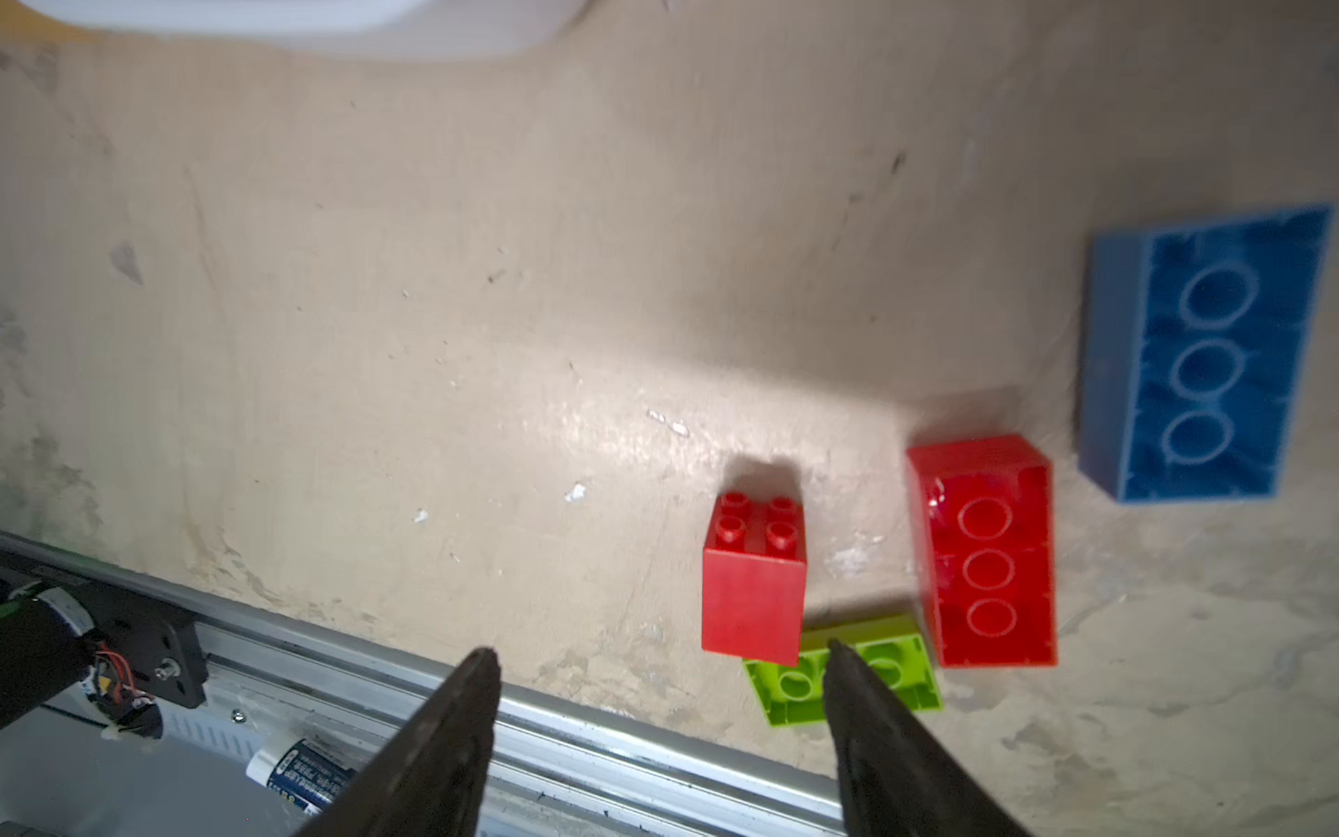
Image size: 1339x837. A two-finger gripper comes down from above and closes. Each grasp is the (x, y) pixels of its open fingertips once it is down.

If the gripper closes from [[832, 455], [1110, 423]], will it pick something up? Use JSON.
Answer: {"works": false, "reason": "blocked"}

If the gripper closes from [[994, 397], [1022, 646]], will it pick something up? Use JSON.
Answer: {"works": true}

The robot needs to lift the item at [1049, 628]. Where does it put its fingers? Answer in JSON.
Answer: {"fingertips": [[877, 544], [1068, 528]]}

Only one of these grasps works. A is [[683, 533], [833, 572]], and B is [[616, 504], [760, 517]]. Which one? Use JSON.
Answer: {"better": "A", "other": "finger_hits_object"}

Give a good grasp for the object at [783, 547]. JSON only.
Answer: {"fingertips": [[683, 544], [833, 564]]}

